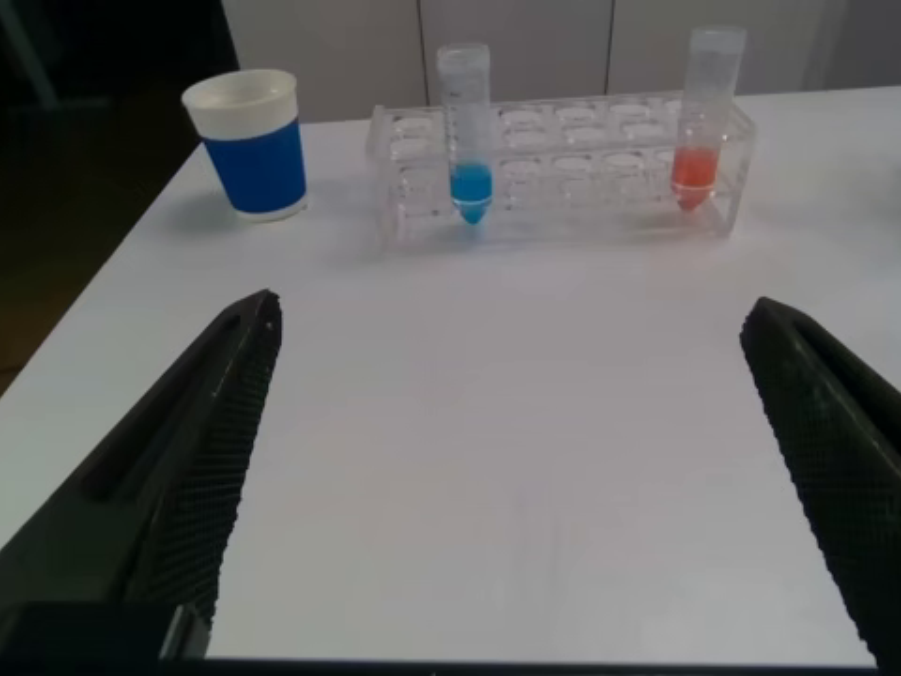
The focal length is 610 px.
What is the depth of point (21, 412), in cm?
32.8
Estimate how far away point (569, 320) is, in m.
0.35
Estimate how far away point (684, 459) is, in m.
0.28
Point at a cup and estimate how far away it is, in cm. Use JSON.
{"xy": [271, 184], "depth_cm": 44.1}
